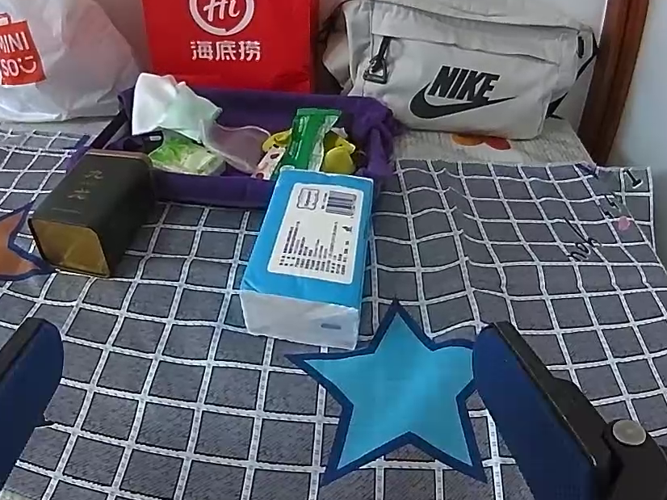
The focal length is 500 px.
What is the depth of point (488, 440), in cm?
29.2
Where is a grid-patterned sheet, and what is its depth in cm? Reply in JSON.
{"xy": [184, 429], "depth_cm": 31.8}
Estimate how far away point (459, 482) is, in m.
0.27
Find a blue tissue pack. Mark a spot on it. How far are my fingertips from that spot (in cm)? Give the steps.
Where the fingertips would meet: at (272, 319), depth ≈ 12.9 cm
Blue tissue pack: at (300, 287), depth ≈ 35.5 cm
Forward = object depth - fingertip depth = 35.5 - 12.9 = 22.6 cm
Right of the fingertips ≈ 2.2 cm
Down from the fingertips ≈ 3.9 cm
Straight-line distance = sqrt(forward^2 + right^2 + down^2) = sqrt(22.6^2 + 2.2^2 + 3.9^2) = 23.0 cm
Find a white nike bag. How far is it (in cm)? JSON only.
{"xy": [480, 64], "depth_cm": 58.8}
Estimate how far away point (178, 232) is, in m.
0.49
